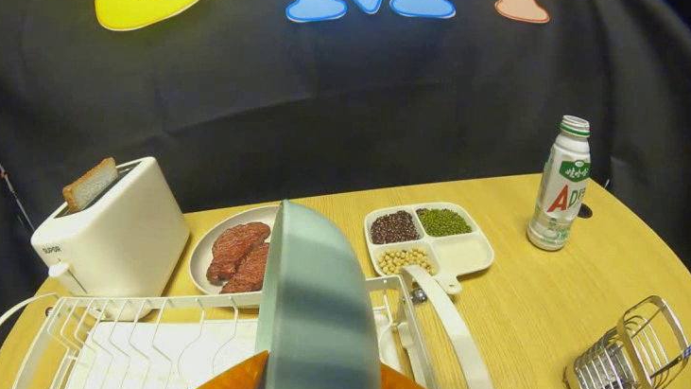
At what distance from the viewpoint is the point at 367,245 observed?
1.284 ft

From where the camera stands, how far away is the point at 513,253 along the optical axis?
370 mm

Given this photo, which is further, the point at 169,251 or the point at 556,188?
the point at 169,251

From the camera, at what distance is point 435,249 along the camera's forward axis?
37.0cm

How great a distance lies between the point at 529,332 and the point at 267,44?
633 mm

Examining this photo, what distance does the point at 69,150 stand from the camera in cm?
48.1

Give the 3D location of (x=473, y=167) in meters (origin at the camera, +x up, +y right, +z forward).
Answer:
(0.081, 0.301, 0.687)

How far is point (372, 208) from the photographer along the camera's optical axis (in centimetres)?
50.1

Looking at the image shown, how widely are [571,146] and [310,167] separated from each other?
18.65 inches

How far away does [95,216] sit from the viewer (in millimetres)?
234

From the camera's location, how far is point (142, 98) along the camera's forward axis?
487mm

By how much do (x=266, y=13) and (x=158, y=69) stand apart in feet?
0.772

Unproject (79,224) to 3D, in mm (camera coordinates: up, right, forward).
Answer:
(-24, -257, 219)

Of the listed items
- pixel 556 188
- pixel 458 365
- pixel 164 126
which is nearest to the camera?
pixel 458 365

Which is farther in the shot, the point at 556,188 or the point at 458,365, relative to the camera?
the point at 556,188

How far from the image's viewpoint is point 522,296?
0.978ft

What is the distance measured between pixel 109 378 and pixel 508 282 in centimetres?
47.7

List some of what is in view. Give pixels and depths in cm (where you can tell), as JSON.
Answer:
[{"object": "wire basket", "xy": [623, 362]}, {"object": "plate", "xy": [315, 371]}, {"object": "white dish rack", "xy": [116, 353], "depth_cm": 22.9}]
